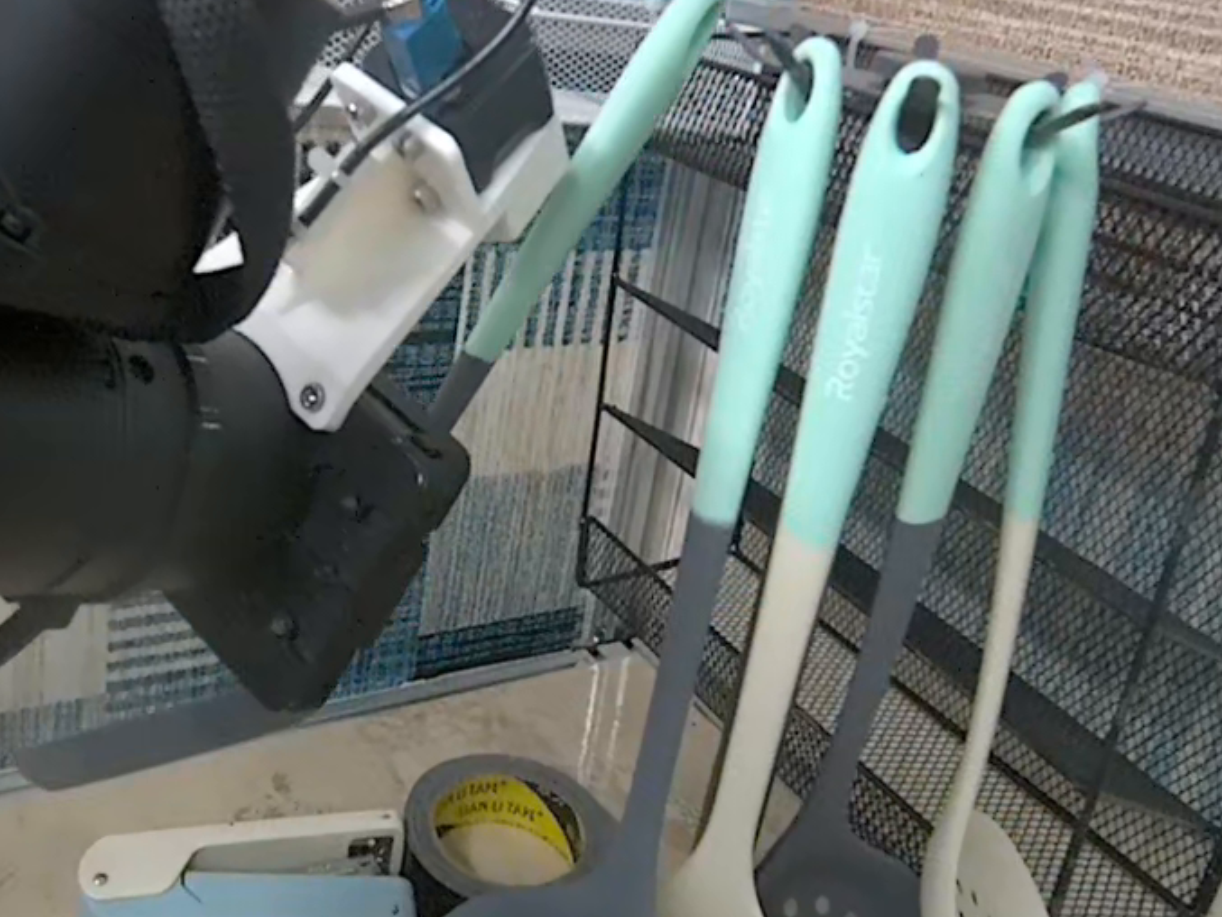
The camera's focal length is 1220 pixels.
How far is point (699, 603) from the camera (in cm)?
31.6
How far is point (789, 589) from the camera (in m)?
0.31
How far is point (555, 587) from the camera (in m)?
0.89
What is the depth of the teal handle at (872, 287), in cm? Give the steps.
True size: about 10.9 cm
Opposite edges: (808, 540), (931, 61)
Apparent size = sqrt((931 - 808)^2 + (540 - 61)^2) = 495 px
Depth = focal length * true size / apparent size = 1220 * 10.9 / 495 = 26.9 cm
